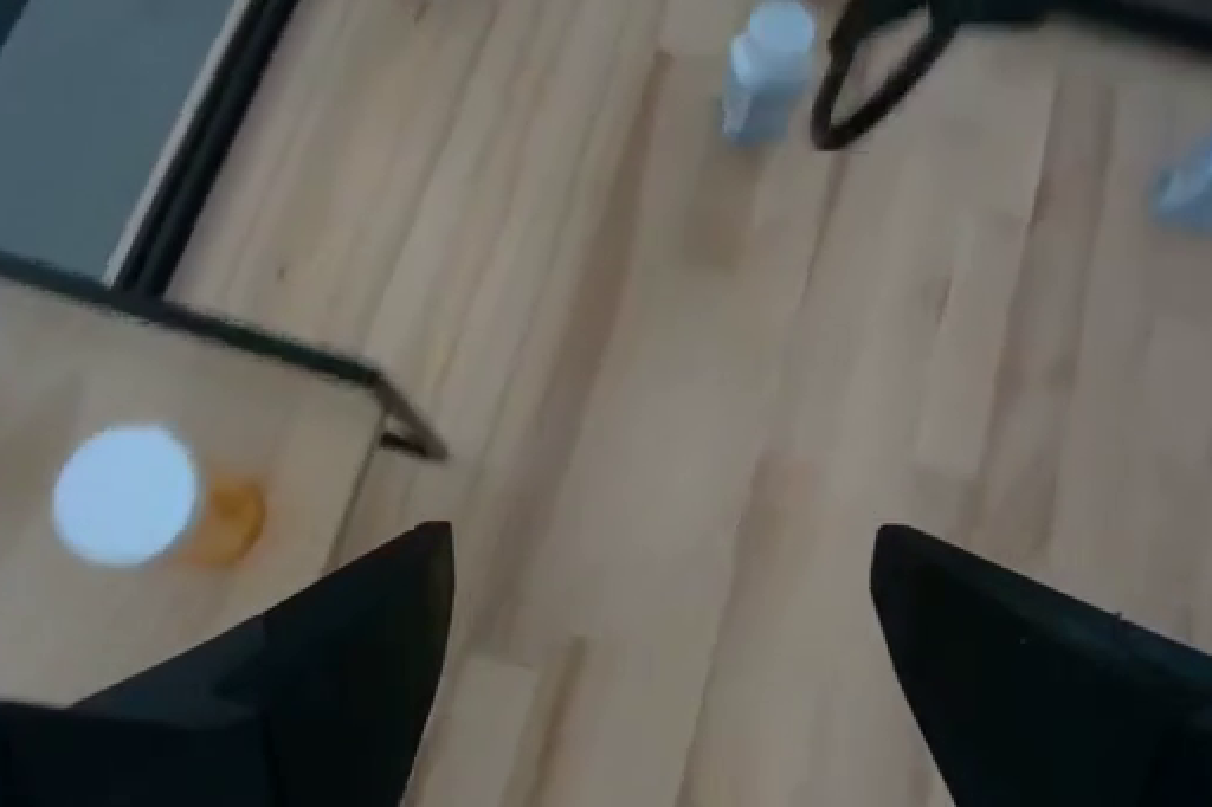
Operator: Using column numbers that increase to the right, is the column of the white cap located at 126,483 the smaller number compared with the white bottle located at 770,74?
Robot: Yes.
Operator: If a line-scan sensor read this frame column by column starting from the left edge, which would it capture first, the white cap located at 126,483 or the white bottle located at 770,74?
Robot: The white cap.
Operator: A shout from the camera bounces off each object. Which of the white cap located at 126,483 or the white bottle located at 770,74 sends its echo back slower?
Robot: The white bottle.
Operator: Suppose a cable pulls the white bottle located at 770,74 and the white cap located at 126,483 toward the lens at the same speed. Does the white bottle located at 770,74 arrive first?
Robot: No.
